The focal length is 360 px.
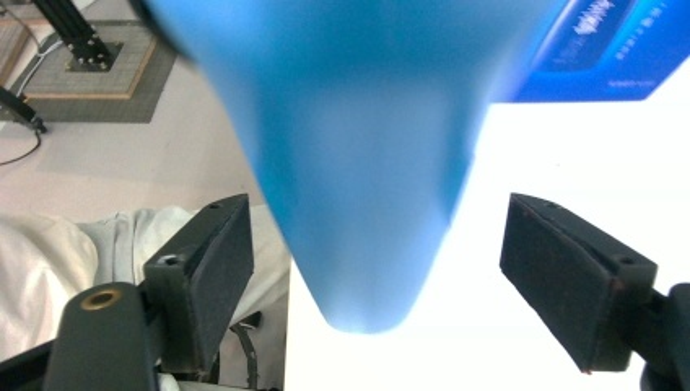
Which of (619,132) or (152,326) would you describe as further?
(619,132)

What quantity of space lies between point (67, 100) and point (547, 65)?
1.633 meters

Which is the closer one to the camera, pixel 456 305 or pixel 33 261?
pixel 456 305

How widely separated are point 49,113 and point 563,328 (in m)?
1.730

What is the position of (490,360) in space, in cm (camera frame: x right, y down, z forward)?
(10.9, 12.4, 26.3)

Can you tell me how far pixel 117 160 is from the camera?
1208 millimetres

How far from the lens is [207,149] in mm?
1223

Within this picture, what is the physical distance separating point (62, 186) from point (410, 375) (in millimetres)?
1341

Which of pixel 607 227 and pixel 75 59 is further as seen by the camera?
pixel 75 59

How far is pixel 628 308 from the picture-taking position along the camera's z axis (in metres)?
0.067

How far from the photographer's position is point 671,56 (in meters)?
0.338

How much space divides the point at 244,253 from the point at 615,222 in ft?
1.153

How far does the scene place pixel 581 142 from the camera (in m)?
0.364

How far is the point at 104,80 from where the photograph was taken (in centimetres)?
136.8

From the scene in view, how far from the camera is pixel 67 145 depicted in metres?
1.244

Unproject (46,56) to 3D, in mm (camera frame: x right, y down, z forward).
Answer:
(-1228, -572, 1448)

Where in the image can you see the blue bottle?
(358, 147)

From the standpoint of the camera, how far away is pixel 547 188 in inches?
13.27
